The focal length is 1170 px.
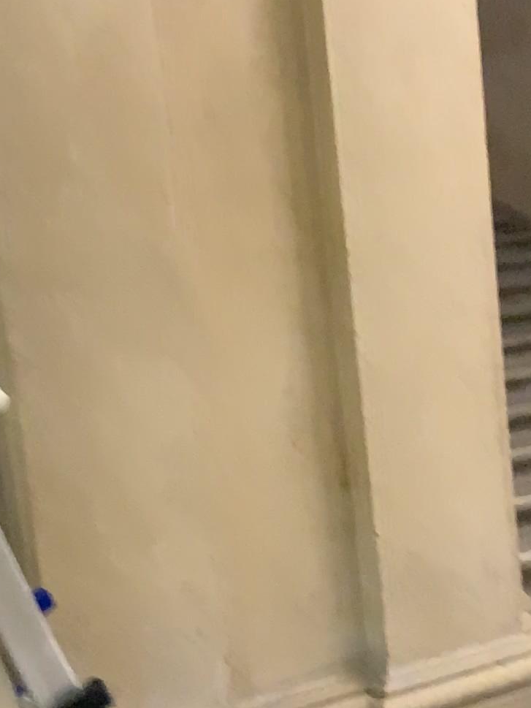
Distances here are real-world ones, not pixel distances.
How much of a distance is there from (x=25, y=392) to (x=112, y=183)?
0.61 m

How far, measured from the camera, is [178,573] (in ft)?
10.8

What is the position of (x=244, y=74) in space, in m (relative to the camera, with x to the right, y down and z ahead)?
(-0.06, -0.81, 3.48)

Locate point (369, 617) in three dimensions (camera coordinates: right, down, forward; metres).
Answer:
(0.34, 0.84, 3.68)

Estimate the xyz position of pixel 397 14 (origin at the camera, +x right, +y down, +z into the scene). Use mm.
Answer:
(397, -1020, 3625)

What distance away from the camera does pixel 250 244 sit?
3483 mm

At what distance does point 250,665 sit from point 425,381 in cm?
104

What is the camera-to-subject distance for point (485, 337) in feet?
12.5

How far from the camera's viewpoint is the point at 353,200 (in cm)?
354

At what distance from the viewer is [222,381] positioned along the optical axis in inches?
134

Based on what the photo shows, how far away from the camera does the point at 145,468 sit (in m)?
3.21

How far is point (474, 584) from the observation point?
3.79 m

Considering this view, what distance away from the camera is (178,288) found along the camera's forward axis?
3310 millimetres

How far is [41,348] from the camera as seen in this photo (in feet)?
9.99
